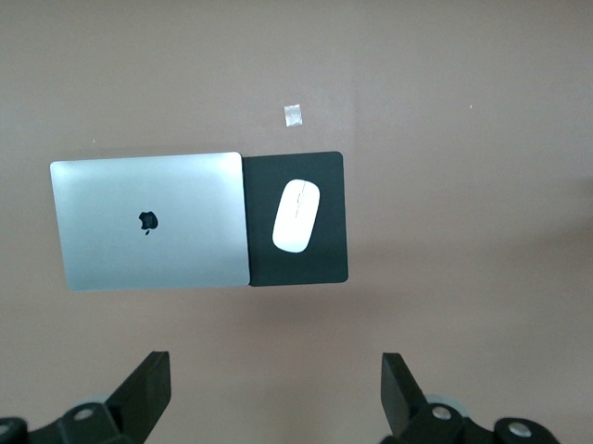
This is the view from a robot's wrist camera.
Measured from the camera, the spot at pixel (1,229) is 0.583 m away.
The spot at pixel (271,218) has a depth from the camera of 0.563 m.
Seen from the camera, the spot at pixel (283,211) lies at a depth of 0.559 m.
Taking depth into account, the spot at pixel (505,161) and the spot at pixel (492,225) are 0.099 m apart.
